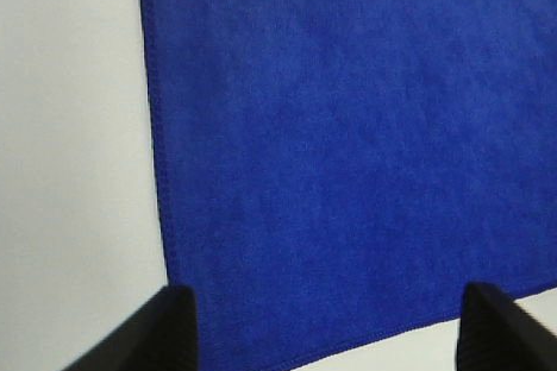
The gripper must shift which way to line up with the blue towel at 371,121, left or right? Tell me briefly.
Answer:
Right, judging by the image.
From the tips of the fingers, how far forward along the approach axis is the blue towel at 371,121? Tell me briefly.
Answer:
21.5 centimetres in the pointing direction.
